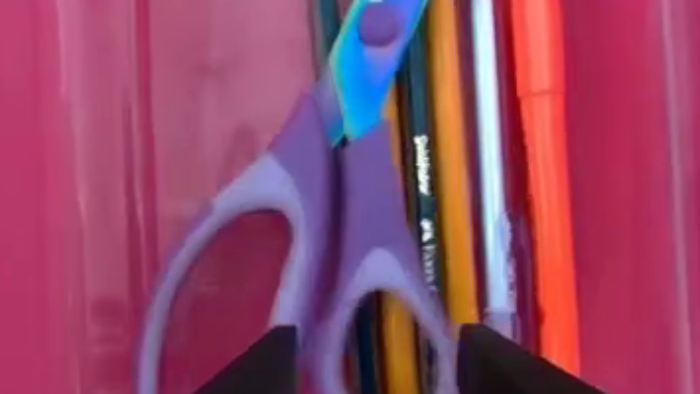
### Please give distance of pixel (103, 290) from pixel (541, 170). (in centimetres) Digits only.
11

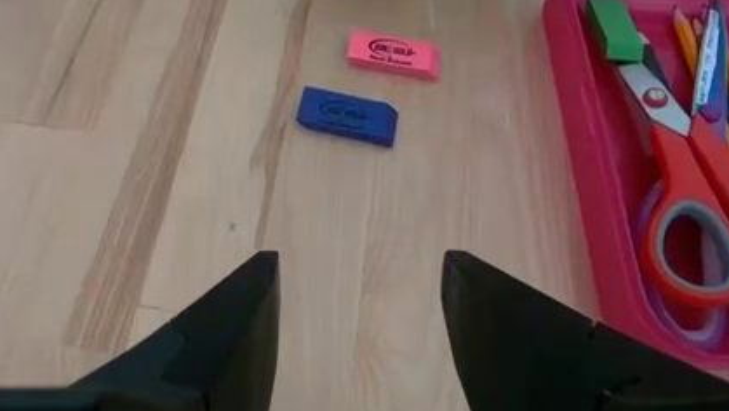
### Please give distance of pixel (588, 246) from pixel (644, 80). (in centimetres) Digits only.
9

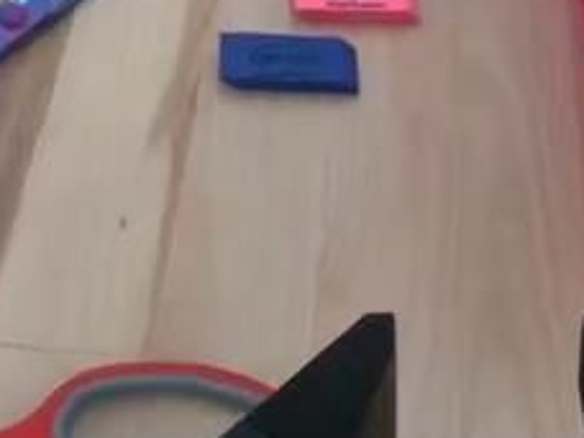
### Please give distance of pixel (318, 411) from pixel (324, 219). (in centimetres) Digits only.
20

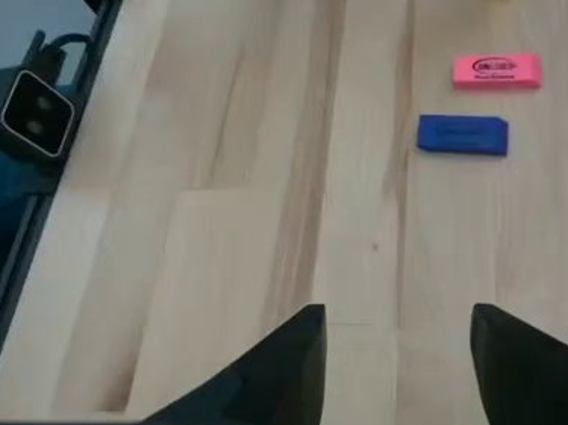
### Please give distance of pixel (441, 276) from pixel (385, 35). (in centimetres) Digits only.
17

